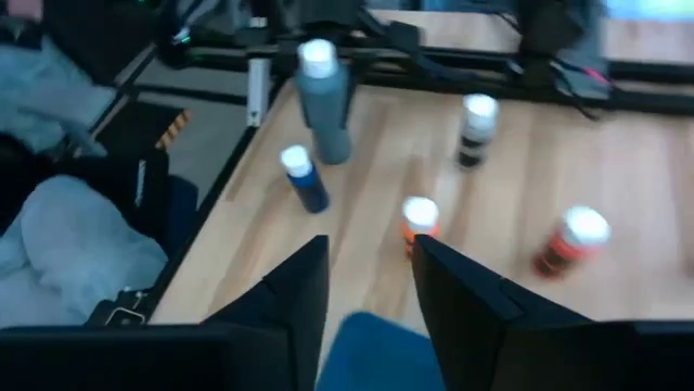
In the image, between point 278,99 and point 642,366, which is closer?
point 642,366

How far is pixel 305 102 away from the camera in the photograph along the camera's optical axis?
1.240ft

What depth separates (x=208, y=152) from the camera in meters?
1.674

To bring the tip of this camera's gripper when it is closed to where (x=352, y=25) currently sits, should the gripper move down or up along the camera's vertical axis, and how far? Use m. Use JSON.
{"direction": "up", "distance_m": 0.180}

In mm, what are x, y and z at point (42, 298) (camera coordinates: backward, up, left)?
(-492, -149, 426)

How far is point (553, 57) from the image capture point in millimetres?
415

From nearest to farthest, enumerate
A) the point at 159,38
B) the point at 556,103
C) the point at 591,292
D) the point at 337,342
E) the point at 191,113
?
1. the point at 337,342
2. the point at 591,292
3. the point at 556,103
4. the point at 159,38
5. the point at 191,113

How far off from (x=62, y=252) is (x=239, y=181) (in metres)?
0.275

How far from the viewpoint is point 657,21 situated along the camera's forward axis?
497 mm

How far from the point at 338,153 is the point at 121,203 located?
2.119 feet

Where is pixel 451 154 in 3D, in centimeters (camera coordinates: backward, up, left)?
(-44.7, 4.8, -13.4)

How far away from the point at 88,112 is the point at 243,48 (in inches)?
23.27

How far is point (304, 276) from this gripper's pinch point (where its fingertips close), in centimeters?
3.8

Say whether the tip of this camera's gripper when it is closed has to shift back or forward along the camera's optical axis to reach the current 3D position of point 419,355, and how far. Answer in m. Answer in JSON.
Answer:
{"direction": "forward", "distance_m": 0.221}

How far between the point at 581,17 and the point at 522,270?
275mm

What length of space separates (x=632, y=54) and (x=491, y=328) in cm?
58.5

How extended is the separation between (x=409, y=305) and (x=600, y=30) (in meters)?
0.481

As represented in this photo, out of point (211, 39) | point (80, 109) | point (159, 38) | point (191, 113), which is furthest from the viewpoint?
point (191, 113)

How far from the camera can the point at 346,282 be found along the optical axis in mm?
385

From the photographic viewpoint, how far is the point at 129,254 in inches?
20.27

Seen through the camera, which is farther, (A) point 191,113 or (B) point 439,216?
(A) point 191,113

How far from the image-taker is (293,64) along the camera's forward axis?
355mm

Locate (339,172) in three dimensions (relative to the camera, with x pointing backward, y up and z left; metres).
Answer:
(-0.464, 0.027, 0.007)

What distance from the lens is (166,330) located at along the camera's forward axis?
0.119ft

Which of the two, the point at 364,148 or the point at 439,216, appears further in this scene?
the point at 364,148

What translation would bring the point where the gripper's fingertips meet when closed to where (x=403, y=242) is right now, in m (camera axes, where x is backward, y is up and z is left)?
(-0.288, -0.038, -0.055)

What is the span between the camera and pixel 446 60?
51.5 cm
